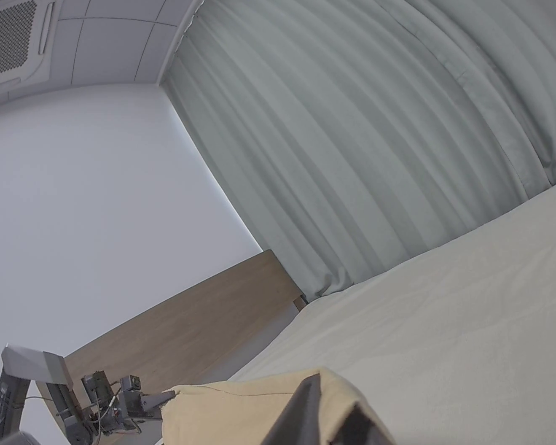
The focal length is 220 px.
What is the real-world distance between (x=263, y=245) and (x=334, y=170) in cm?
73.4

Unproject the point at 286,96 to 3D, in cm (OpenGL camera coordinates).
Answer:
(2.3, 71.5, -119.5)

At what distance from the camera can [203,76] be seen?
5.254 ft

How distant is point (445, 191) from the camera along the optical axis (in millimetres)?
763

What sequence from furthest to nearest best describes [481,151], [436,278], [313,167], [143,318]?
[313,167] → [143,318] → [481,151] → [436,278]

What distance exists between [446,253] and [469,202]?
0.28m

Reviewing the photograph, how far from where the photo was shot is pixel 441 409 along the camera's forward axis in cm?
16.2

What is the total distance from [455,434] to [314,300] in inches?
49.79

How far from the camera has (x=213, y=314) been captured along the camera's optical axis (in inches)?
42.92

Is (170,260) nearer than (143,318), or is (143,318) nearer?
(143,318)

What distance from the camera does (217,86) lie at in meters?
1.53

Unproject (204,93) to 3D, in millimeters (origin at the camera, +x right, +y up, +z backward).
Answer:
(-605, 1024, -1645)

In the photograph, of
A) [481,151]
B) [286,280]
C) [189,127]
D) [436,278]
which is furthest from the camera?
[189,127]

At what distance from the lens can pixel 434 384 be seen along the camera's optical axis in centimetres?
21.2

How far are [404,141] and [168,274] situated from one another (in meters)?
1.35

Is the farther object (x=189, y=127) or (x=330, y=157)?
(x=189, y=127)

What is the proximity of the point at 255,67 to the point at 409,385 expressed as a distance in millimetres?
1654

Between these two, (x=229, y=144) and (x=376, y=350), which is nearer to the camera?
(x=376, y=350)

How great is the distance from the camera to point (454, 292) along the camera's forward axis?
405 mm

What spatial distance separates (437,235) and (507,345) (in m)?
0.78

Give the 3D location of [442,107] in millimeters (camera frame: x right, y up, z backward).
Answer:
(648, 517, -716)

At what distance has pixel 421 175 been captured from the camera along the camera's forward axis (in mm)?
836

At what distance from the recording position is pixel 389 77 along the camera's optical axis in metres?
0.82
